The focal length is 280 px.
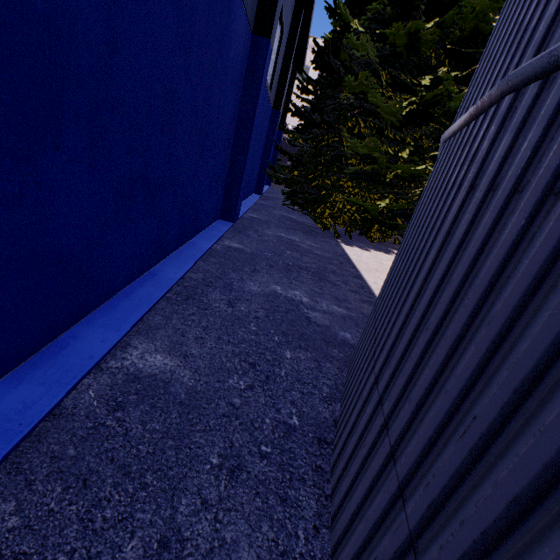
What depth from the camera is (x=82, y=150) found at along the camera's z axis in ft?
8.13

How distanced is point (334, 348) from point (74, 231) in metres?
3.35

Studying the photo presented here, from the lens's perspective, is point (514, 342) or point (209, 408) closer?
point (514, 342)

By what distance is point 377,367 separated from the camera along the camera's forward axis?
1.98 metres

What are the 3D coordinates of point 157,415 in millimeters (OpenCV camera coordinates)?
(-1031, 1133, 2348)

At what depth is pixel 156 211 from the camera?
4.29 meters

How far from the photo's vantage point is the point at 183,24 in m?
3.68

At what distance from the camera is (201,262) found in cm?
563

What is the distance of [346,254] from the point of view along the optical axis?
9.59 metres

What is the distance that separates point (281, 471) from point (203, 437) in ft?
2.20

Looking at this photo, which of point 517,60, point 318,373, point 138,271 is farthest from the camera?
point 138,271

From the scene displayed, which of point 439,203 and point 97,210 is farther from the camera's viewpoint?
point 97,210

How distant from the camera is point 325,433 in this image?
103 inches

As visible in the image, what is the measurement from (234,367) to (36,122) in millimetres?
2663

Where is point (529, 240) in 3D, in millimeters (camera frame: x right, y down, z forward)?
(848, -135, 951)

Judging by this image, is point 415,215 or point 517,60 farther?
point 415,215

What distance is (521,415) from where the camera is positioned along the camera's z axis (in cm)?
79

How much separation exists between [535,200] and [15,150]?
9.43 ft

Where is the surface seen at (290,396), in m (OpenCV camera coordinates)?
(0.11, 1.22, 2.93)

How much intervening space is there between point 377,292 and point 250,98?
643 cm

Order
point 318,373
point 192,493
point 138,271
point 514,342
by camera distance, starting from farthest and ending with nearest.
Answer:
point 138,271
point 318,373
point 192,493
point 514,342

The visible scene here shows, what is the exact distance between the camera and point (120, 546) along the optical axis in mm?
1566

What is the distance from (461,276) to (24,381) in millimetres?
3182
